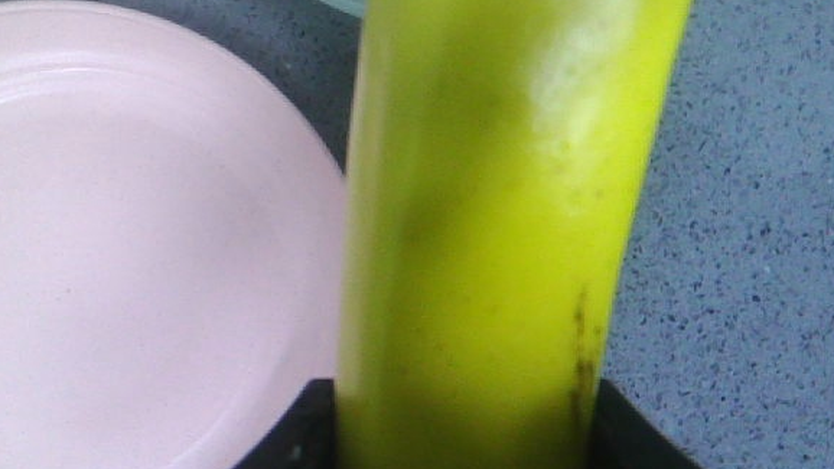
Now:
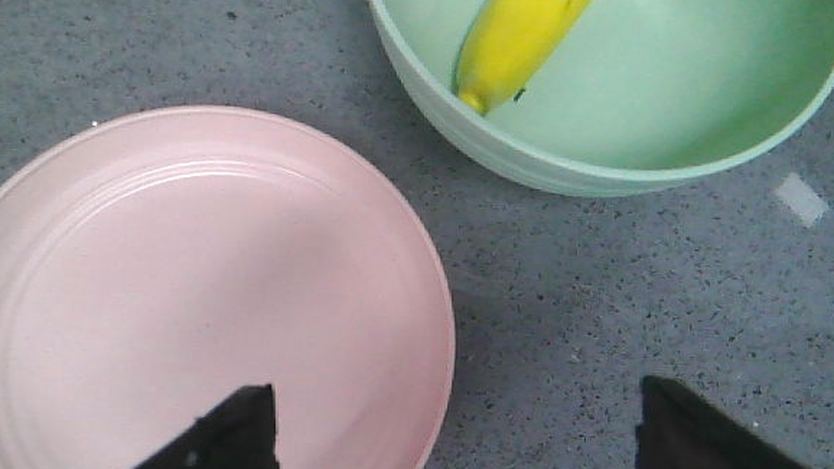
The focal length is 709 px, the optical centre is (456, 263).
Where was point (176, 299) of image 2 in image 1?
[16, 264]
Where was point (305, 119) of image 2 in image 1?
out of view
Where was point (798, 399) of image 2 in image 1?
[816, 228]
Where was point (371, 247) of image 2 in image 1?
[244, 149]
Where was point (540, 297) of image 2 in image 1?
hidden
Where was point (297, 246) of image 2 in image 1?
[151, 166]
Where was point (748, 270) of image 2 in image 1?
[739, 77]
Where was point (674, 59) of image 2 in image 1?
out of view
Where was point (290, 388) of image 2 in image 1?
[185, 344]
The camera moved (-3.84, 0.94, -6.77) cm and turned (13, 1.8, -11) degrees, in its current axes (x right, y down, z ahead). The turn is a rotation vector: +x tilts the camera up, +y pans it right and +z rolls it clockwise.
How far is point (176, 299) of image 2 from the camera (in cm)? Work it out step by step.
In image 1: (16, 264)
Lens distortion: small
With the camera's turn undone = (16, 264) rotated by (-13, -1.8, 11) degrees = (-29, 338)
Disparity in x = -29 - 176 = -205 px
Pixels from centre = -29 - 456 = -485 px
Depth = (focal length * move right - pixels from centre * move ahead) / disparity = (709 * (-3.84) - (-485) * (-6.77)) / (-205) = (-2722.56 - 3283.45) / (-205) = -6006.01 / (-205) = 29.3 cm
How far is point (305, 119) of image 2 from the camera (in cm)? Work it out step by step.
In image 1: out of view, so can't triangulate
Depth ~ 32.8 cm
